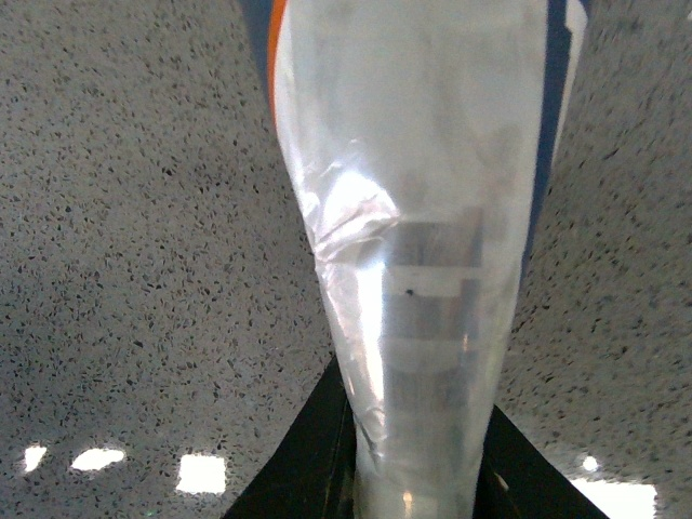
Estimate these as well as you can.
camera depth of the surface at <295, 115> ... 7 cm.
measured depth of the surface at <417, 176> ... 6 cm.
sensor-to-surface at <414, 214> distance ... 6 cm.
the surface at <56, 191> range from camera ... 19 cm.
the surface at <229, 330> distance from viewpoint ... 18 cm.
